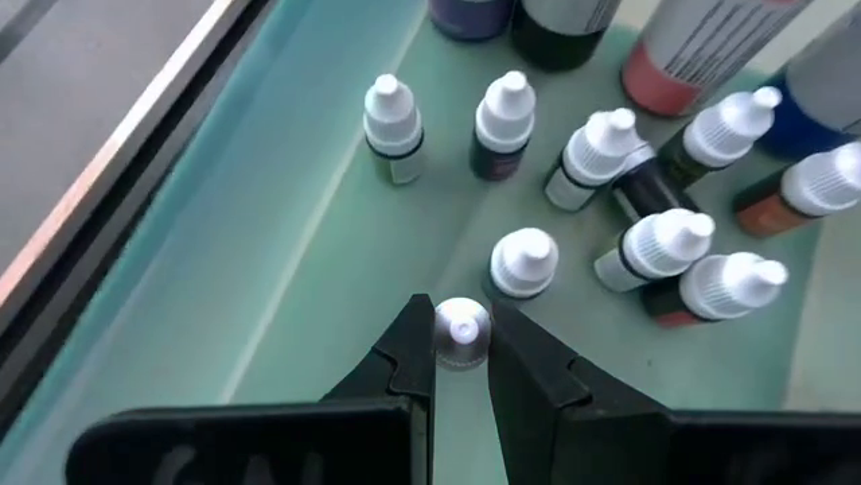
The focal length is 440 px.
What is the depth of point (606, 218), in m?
0.157
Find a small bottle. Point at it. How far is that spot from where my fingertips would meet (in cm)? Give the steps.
Where the fingertips would meet: pixel (474, 322), depth ≈ 11.0 cm
Small bottle: pixel (506, 108), depth ≈ 12.4 cm
Ahead = object depth - fingertip depth = 12.4 - 11.0 = 1.4 cm
Right of the fingertips ≈ 1.1 cm
Down from the fingertips ≈ -5.8 cm
Straight-line distance = √(ahead² + right² + down²) = √(1.4² + 1.1² + (-5.8)²) = 6.1 cm
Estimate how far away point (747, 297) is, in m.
0.109
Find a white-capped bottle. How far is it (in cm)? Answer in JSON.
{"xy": [393, 116], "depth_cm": 12.4}
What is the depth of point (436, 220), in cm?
15.8
